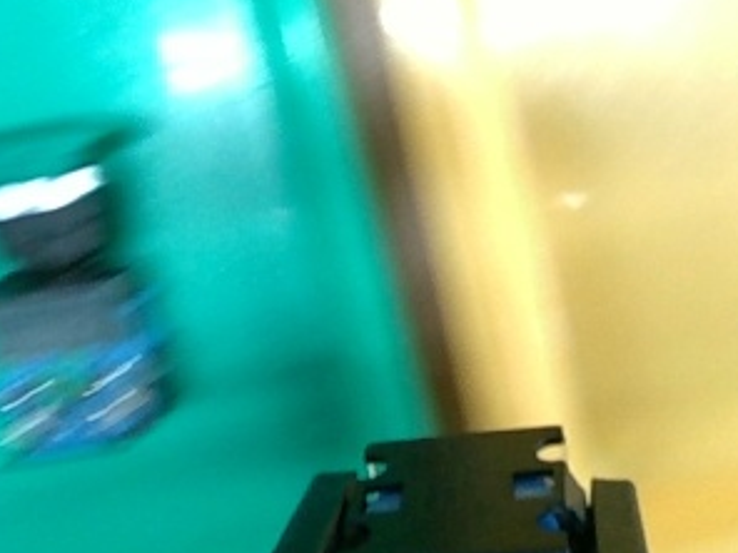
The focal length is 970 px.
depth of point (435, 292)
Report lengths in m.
Close to 0.261 m.
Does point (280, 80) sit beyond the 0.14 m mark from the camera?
yes
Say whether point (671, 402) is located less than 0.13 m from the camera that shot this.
no
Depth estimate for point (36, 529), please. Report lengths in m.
Approximately 0.288 m.
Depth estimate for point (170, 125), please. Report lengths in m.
It's about 0.261 m away.
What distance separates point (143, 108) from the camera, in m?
Maybe 0.261 m.
